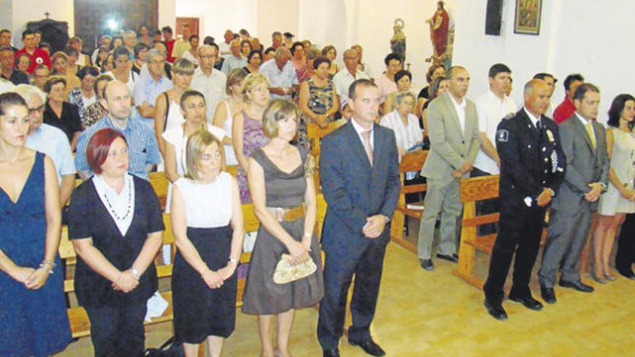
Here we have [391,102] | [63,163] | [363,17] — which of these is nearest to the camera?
[63,163]

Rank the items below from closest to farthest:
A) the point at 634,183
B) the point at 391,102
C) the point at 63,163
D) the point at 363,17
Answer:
1. the point at 63,163
2. the point at 634,183
3. the point at 391,102
4. the point at 363,17

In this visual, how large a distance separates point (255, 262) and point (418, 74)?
1141 cm

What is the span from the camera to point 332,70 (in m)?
10.6

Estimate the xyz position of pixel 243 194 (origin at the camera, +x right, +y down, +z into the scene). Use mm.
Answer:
(-495, 106, 4531)

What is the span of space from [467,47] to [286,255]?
5.14m

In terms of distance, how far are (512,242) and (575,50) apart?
3.20 m

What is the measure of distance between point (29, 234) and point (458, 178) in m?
3.50

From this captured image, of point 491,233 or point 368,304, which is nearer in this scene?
point 368,304

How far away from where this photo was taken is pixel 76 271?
329 centimetres

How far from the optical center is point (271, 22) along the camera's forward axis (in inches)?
718

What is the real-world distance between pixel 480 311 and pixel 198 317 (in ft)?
7.55

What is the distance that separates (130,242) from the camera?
3.25 m

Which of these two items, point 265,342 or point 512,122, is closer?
point 265,342

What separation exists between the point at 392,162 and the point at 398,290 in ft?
4.97

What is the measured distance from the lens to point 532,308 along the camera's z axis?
494 cm

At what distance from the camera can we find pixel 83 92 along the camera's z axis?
6.43 meters

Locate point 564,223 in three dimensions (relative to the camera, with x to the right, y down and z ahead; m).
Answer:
(1.86, 0.34, 5.10)

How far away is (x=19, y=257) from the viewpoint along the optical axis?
3195 mm

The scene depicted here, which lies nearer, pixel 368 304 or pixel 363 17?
pixel 368 304

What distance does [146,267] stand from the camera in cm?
330

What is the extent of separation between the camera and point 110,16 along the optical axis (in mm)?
15398

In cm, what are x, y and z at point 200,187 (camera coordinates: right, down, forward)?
(-59, 4, 341)
